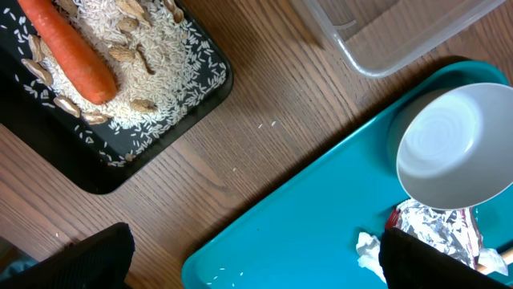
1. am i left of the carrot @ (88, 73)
no
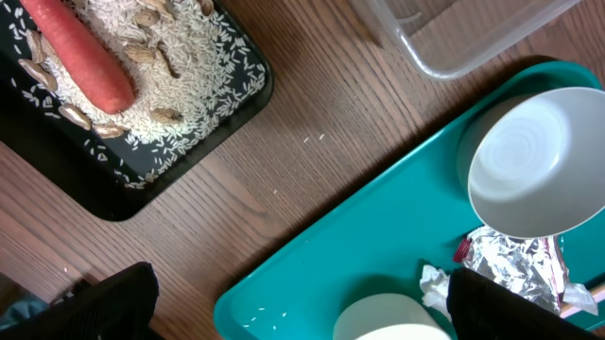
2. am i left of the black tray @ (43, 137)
no
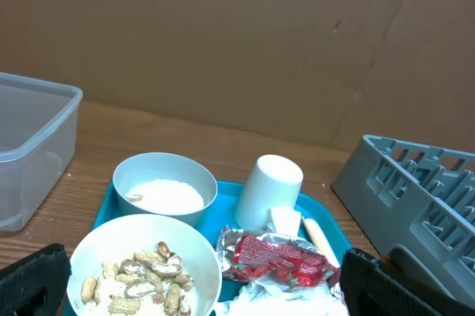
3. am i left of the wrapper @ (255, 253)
yes
